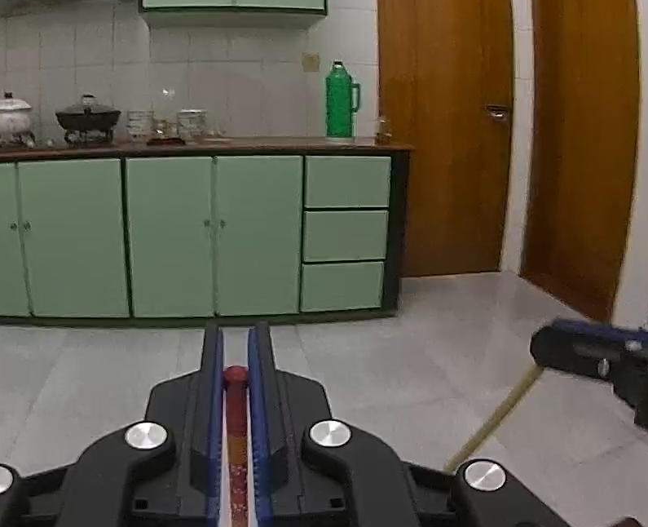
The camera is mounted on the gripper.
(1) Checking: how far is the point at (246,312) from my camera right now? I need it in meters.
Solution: Looks like 2.172 m.
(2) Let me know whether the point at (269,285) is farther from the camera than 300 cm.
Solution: No
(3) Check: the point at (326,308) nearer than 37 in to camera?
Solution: No
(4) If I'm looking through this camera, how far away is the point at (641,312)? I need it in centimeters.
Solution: 198.1 cm.
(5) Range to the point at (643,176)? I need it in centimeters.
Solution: Estimated at 193.1 cm.
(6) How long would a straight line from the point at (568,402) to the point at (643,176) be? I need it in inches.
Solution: Approximately 42.2 in.
